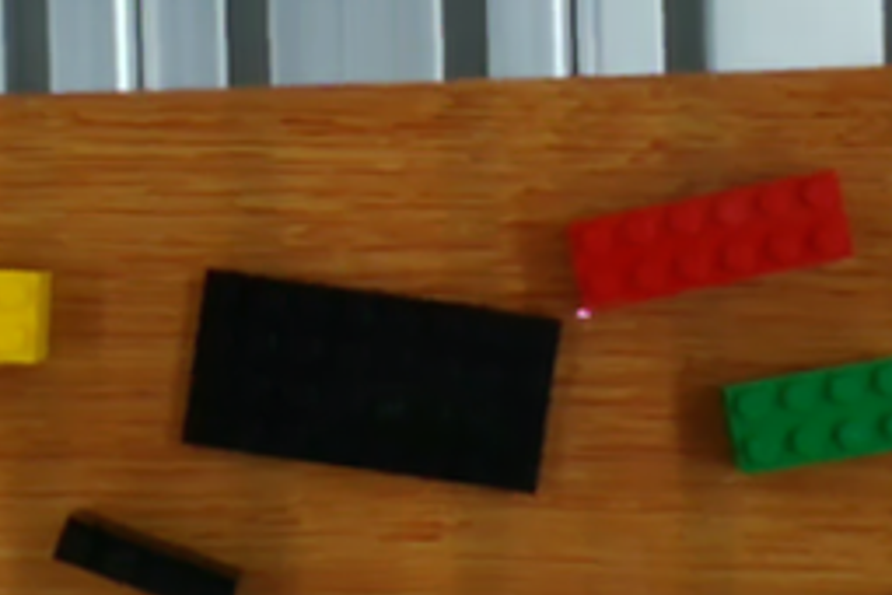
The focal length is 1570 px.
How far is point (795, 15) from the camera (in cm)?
28.8
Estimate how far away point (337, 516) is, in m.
0.285
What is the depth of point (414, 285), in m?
0.285
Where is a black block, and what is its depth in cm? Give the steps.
Position in the image: (383, 383)
Edges: (198, 355), (547, 406)
Size in pixels = sqrt((547 - 198)^2 + (406 - 355)^2) = 353 px
Physical size ≈ 6.3 cm
Distance = focal length * physical size / size in pixels = 1570 * 6.3 / 353 = 28.0 cm
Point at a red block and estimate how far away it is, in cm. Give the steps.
Position in the image: (718, 239)
Edges: (576, 269), (840, 213)
Size in pixels = sqrt((840 - 576)^2 + (269 - 213)^2) = 270 px
Physical size ≈ 4.7 cm
Distance = focal length * physical size / size in pixels = 1570 * 4.7 / 270 = 27.3 cm
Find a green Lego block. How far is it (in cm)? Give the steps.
Position in the image: (834, 414)
Edges: (816, 373), (830, 460)
Size in pixels = sqrt((830 - 816)^2 + (460 - 373)^2) = 88 px
Physical size ≈ 1.5 cm
Distance = focal length * physical size / size in pixels = 1570 * 1.5 / 88 = 26.8 cm
